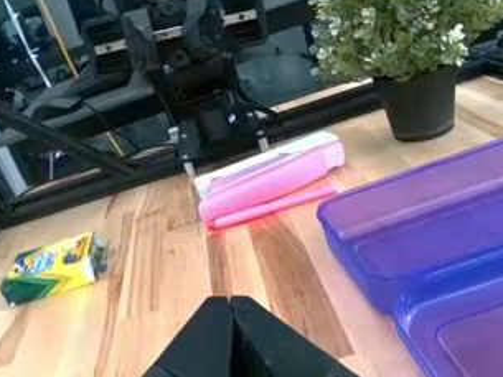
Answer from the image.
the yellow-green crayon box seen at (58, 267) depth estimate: 551 millimeters
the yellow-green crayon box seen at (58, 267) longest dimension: 112 millimeters
